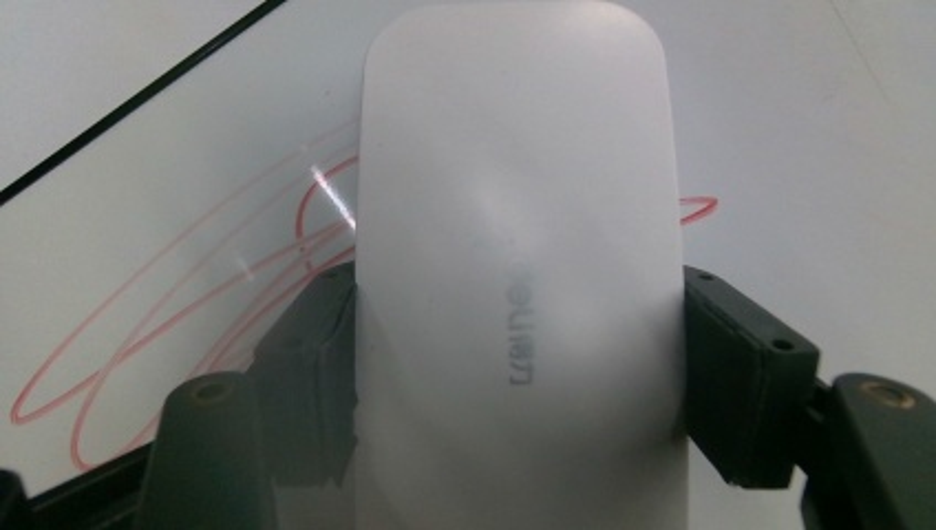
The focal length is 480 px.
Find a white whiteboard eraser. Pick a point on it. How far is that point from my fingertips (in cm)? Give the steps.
Where the fingertips would meet: at (505, 292), depth ≈ 11.2 cm
White whiteboard eraser: at (522, 246), depth ≈ 8.5 cm
Ahead = object depth - fingertip depth = 8.5 - 11.2 = -2.7 cm
Right of the fingertips ≈ 0.1 cm
Down from the fingertips ≈ -1.0 cm
Distance = √(ahead² + right² + down²) = √((-2.7)² + 0.1² + (-1.0)²) = 2.9 cm
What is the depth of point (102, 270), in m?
0.122
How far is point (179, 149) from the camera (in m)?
0.122
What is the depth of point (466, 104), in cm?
9.0
